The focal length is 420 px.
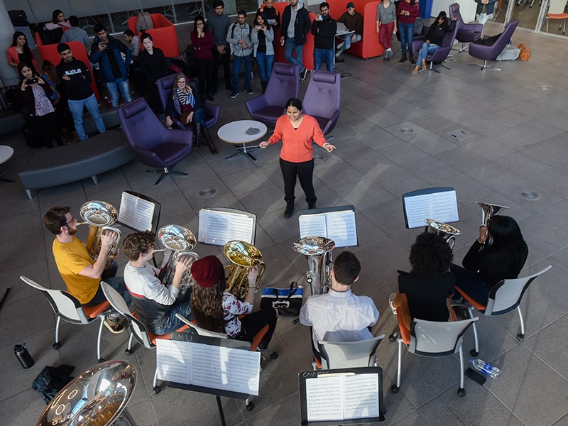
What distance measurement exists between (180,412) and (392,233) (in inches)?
125

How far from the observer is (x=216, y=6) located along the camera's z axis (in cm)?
883

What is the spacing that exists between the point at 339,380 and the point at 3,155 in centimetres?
631

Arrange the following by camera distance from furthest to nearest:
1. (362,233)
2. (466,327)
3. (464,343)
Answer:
(362,233)
(464,343)
(466,327)

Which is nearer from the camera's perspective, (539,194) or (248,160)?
(539,194)

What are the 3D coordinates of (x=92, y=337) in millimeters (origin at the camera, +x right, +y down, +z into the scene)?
(-1918, 1249, 4200)

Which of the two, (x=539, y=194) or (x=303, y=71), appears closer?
(x=539, y=194)

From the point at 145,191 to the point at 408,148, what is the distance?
432 centimetres

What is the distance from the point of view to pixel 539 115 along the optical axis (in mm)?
7878

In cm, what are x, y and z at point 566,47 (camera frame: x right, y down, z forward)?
(744, -437, 1121)

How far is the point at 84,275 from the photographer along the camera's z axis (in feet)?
12.1

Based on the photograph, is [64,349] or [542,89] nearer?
[64,349]

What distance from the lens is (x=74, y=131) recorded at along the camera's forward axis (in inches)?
313

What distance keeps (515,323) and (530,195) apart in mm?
2428

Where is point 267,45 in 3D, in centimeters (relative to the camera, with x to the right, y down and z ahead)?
(-35, -349, 880)

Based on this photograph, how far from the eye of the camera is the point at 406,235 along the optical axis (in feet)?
17.2

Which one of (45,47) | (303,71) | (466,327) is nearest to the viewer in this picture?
(466,327)

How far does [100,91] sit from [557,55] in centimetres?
1108

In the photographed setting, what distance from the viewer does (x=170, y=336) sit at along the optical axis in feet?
9.45

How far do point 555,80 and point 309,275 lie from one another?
8.59 metres

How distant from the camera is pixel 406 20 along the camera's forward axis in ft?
33.2

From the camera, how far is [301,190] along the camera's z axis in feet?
20.3

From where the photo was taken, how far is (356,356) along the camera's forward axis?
308 cm
